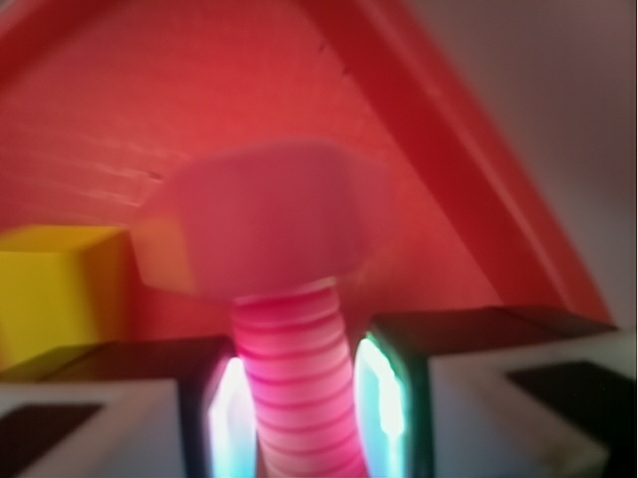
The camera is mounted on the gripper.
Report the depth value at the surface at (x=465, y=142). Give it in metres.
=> Roughly 0.09m
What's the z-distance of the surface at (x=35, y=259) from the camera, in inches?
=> Roughly 3in
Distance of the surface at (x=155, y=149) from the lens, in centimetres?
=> Roughly 10cm
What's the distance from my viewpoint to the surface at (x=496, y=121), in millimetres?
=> Roughly 96mm
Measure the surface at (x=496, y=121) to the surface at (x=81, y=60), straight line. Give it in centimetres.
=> Roughly 13cm
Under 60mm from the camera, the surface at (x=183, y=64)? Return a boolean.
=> False
